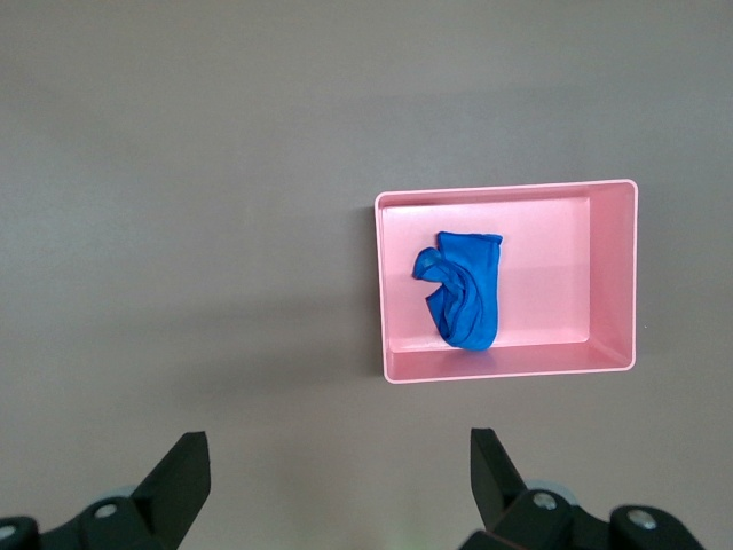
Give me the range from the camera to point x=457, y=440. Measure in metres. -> 0.678 m.
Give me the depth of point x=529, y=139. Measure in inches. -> 24.5 in.
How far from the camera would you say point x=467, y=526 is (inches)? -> 27.4 in.
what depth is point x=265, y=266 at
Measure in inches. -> 25.6 in.
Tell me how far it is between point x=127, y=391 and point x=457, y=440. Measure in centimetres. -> 51.2 cm.
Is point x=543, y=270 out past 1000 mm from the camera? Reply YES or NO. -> NO.
